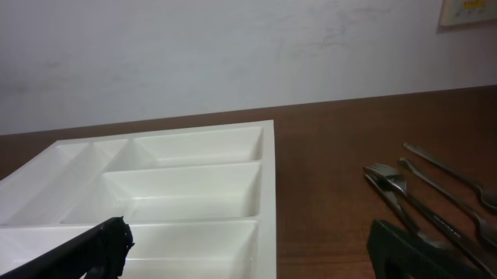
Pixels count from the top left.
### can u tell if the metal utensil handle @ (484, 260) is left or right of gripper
Right.

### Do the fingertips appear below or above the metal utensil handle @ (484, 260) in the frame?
Above.

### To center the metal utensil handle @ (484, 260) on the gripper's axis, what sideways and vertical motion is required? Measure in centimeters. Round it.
Right 22 cm, down 13 cm.

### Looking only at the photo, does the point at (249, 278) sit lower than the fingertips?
Yes.

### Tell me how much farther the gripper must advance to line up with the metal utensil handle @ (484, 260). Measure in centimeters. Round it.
About 9 cm.

